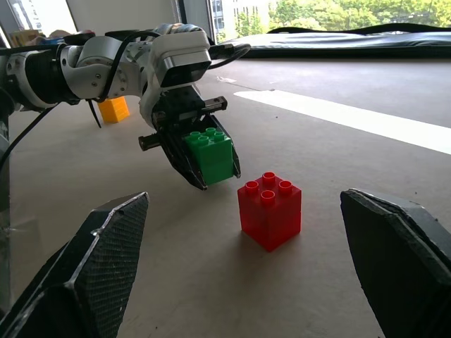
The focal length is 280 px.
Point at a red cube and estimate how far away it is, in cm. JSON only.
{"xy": [268, 200], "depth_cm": 16.9}
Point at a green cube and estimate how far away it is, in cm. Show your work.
Location: (210, 146)
Edge pixels: (197, 161), (231, 145)
Size in the image = √((231 − 197)² + (161 − 145)²) = 38 px
Physical size ≈ 3.1 cm
Depth = focal length × physical size / size in the image = 280 × 3.1 / 38 = 22.8 cm
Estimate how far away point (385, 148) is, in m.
0.27
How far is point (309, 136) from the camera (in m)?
0.32
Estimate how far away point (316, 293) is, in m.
0.15
